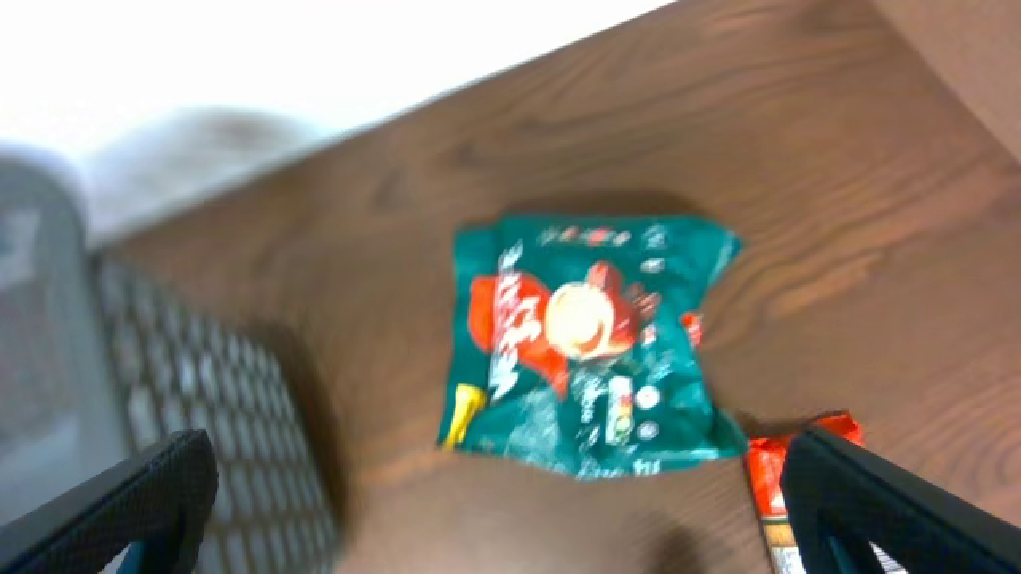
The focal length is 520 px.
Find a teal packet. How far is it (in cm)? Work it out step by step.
Location: (579, 399)
Endpoints: (592, 479), (595, 217)
Apparent span = √((595 − 592)² + (479 − 217)²) = 262 px
Actual span ≈ 20.0 cm
Depth = focal length × actual span / apparent span = 520 × 20.0 / 262 = 39.7 cm
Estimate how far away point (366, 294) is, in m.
0.495
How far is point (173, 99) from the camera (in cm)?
43.7
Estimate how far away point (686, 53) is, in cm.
54.1
